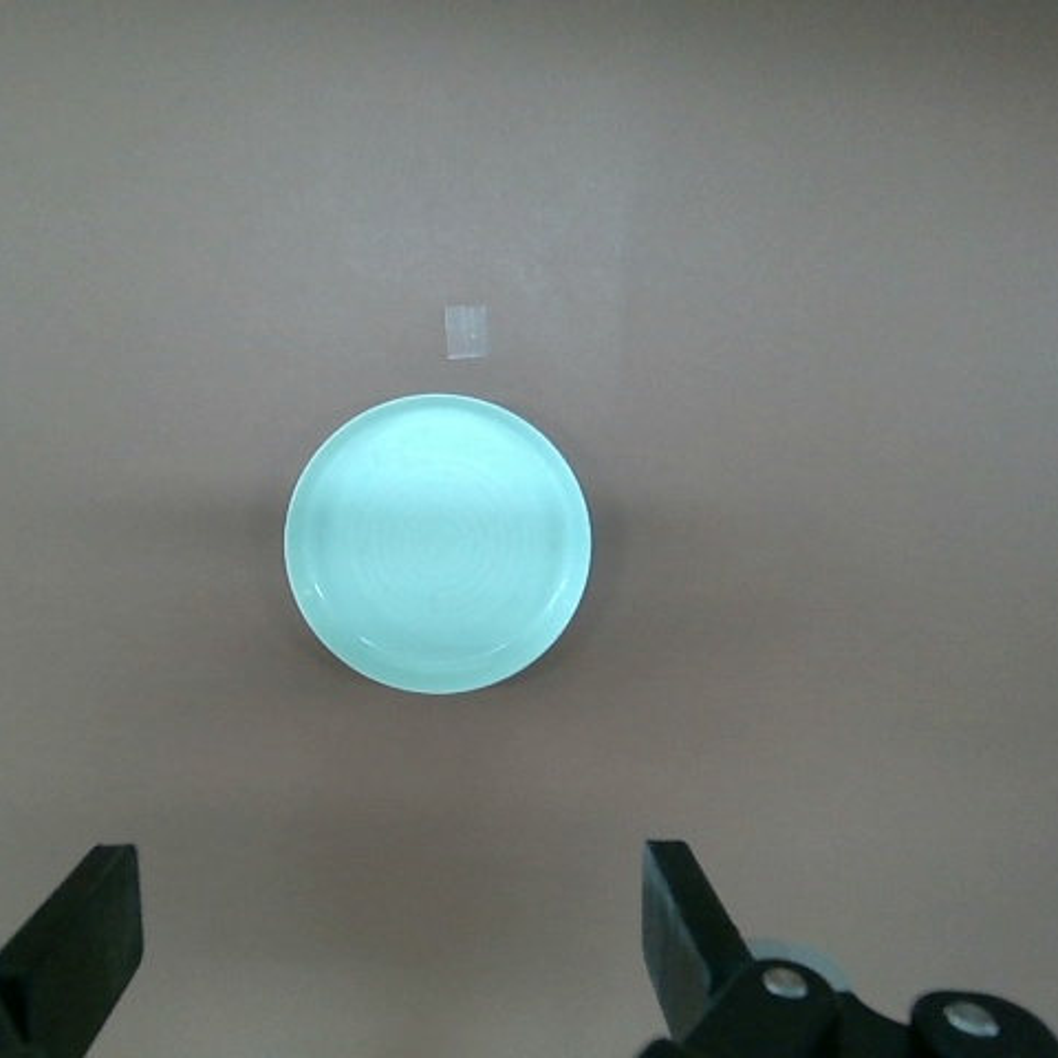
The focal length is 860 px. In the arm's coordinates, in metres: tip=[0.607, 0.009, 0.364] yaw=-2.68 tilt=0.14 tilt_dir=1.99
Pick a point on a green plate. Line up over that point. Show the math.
Green plate: at (435, 516)
Where the gripper would land: (432, 507)
Error right in the image ≈ 0.002 m
Error up in the image ≈ -0.005 m
Image right, in the arm's axes = (cos(yaw), sin(yaw)) = (cos(-2.68), sin(-2.68)) = (-0.895, -0.445)
Image up, in the arm's axes = (-sin(yaw), cos(yaw)) = (0.445, -0.895)
Move = error right · image right + error up · image up = 0.002 · (-0.895, -0.445) + (-0.005) · (0.445, -0.895) = (-0.004, 0.004) m
Target = tip + move = (0.607, 0.009) + (-0.004, 0.004) = (0.603, 0.013) m
Distance to move = √((-0.004)² + 0.004²) = 0.006 m
Lined up before the move (within 0.02 m)? 0.006 < 0.02, so yes
